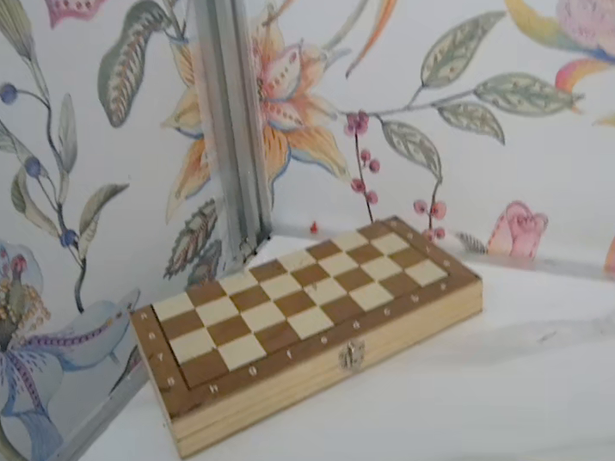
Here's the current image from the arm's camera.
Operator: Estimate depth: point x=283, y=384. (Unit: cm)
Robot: The estimated depth of point x=283, y=384 from the camera is 38.2 cm.
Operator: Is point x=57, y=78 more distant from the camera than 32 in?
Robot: no
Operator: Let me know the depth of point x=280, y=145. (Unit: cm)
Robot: In this image, the depth of point x=280, y=145 is roughly 59.7 cm.
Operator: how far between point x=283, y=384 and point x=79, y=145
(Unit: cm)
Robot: The real-world distance between point x=283, y=384 and point x=79, y=145 is approximately 21.7 cm.
